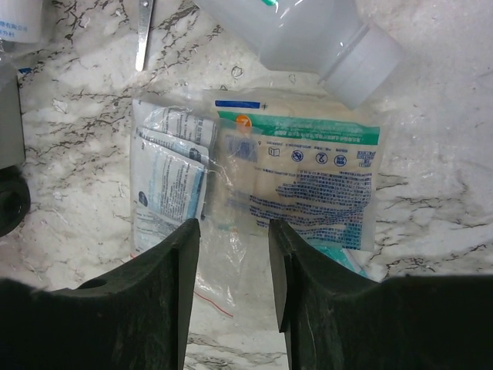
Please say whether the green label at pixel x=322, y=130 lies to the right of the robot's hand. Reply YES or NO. YES
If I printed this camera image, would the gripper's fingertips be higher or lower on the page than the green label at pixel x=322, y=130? lower
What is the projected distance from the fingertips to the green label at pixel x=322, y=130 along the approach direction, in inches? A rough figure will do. approx. 1 inch
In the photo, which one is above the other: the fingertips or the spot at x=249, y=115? the spot at x=249, y=115
